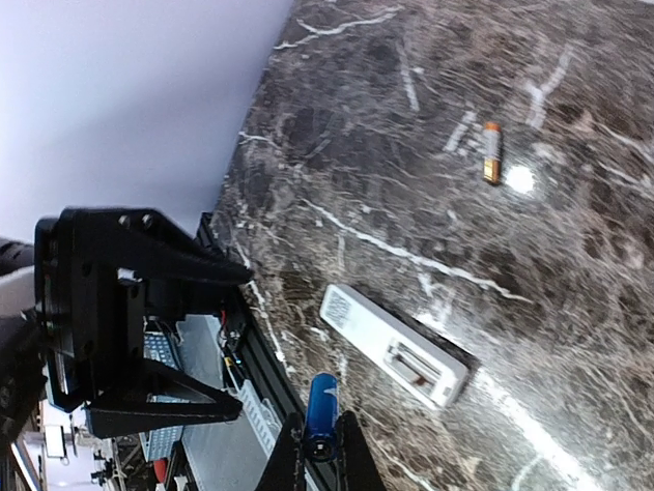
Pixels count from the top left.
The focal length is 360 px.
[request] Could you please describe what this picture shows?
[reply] A robot gripper is beside a dark, white-veined marble-look surface with a white device that has an open compartment and a small battery lying on it, while a blue cylindrical object is near the bottom edge of the view.
[request] Range to the remote control seen at (x=391, y=344)? In cm, please. Round it.
[reply] 26 cm
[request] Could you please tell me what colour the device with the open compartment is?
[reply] The device is white.
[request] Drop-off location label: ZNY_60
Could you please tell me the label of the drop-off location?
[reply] ZNY_60
